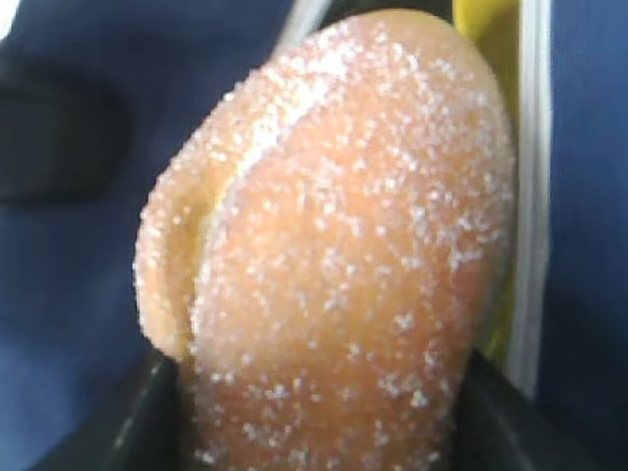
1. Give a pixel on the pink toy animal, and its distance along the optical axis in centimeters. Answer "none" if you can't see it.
none
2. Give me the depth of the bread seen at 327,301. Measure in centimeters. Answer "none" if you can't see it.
9.3
